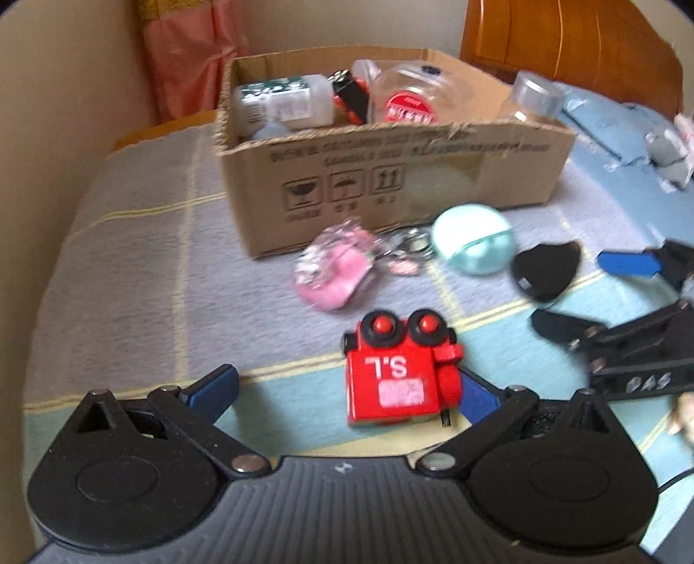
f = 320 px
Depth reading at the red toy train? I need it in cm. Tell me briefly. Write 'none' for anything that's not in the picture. The depth is 12.7 cm.
